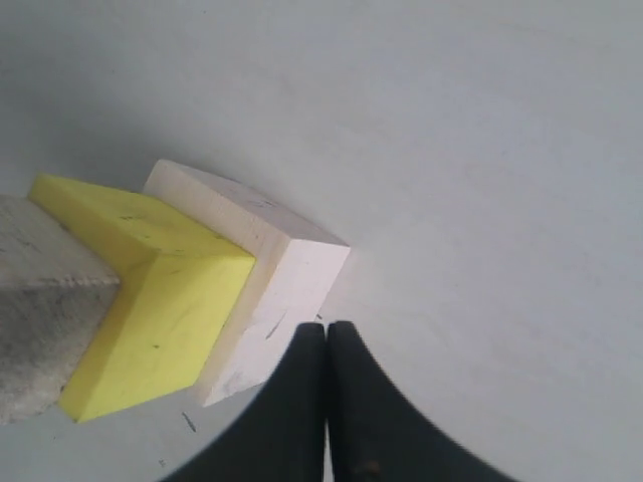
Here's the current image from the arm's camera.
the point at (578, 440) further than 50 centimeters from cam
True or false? False
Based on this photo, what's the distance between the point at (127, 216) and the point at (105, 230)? About 1.6 centimeters
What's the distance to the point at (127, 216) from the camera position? About 17.4 centimeters
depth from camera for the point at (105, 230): About 15.9 centimeters
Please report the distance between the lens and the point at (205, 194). About 22.0 centimeters
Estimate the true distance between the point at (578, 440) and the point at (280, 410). About 20.4 centimeters
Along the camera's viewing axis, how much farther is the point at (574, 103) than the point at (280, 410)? About 15.9 centimeters
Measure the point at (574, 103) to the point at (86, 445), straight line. About 35.8 centimeters
